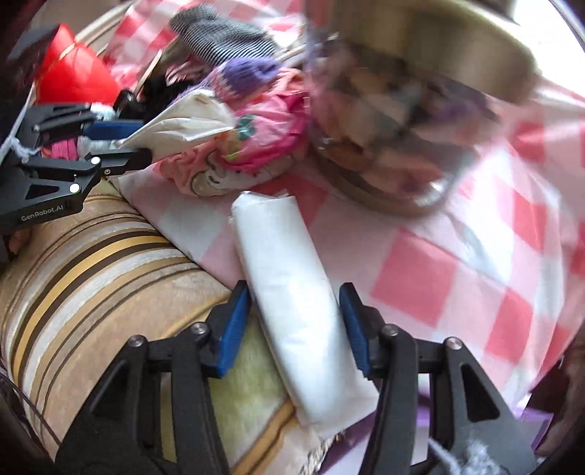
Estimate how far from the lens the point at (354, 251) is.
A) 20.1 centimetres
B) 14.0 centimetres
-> B) 14.0 centimetres
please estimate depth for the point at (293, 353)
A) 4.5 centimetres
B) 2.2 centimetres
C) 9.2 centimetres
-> C) 9.2 centimetres
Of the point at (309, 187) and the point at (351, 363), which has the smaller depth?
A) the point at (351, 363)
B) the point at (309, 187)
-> A) the point at (351, 363)
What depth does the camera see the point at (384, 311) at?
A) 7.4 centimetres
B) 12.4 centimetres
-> B) 12.4 centimetres
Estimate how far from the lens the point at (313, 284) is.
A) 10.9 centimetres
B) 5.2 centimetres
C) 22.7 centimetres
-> A) 10.9 centimetres
